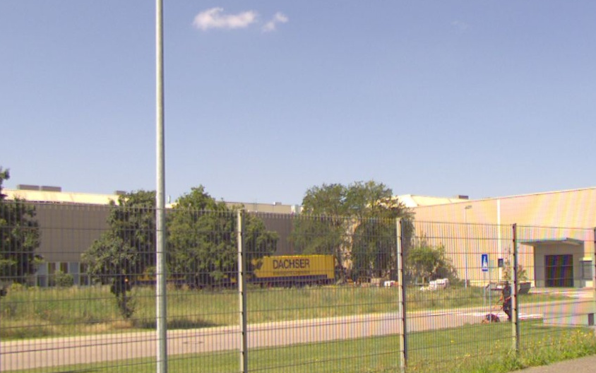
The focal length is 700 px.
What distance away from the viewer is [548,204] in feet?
258

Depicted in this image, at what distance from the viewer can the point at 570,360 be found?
32.2 feet

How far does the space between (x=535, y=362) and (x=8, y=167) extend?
94.3ft

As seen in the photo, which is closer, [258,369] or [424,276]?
[424,276]

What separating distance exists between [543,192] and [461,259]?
243 feet

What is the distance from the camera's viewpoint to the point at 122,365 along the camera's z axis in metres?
15.8

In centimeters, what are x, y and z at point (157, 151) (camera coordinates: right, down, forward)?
(-198, -46, 985)

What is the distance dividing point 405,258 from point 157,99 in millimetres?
4099

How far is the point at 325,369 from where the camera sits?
555 inches

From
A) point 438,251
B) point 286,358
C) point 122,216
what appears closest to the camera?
point 438,251

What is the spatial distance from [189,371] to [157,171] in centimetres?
567

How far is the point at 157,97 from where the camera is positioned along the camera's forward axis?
9.98m

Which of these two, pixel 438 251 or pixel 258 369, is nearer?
pixel 438 251

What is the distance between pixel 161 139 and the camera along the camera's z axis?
32.6 ft

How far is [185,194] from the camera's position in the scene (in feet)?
201

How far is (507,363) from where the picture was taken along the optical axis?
30.6 feet

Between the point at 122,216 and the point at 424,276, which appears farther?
the point at 122,216

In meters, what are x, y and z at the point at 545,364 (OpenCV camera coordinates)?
(3.37, 2.33, 9.44)

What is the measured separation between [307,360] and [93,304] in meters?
25.1

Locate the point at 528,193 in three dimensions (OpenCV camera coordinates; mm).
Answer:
(26289, 793, 80736)

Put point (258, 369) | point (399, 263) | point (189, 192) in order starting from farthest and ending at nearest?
point (189, 192)
point (258, 369)
point (399, 263)

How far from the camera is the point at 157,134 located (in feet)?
32.5

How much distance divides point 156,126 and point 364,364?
7303 mm
